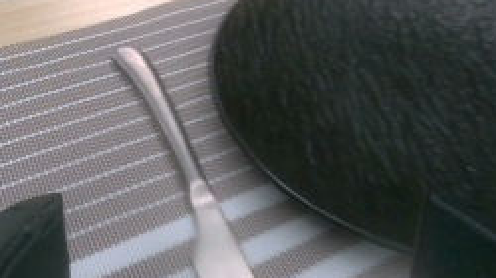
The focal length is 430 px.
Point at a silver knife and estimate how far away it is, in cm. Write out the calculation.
Position in the image: (225, 267)
Edges: (196, 249), (231, 232)
Size in pixels = sqrt((231 - 196)**2 + (249 - 232)**2) = 39 px
True size ~ 1.7 cm
Distance = focal length * true size / size in pixels = 430 * 1.7 / 39 = 18.7 cm
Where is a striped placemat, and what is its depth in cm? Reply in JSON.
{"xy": [34, 138], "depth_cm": 21.6}
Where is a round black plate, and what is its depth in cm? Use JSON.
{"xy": [413, 88], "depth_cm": 23.2}
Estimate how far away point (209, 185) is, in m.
0.201
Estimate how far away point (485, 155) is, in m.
0.207
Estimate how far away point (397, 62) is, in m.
0.242
